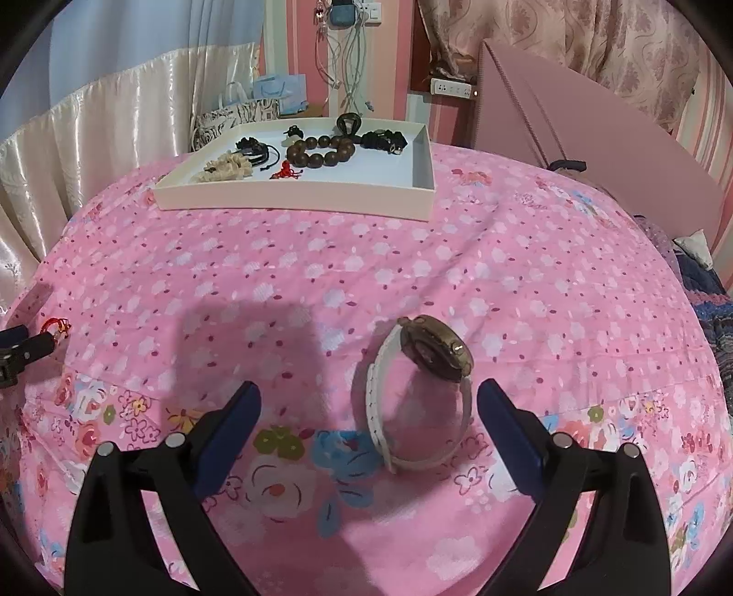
- more remote of the spot at pixel <448, 172> and the spot at pixel <255, 449>: spot at pixel <448, 172>
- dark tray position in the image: not found
- wristwatch pixel: <424, 389>
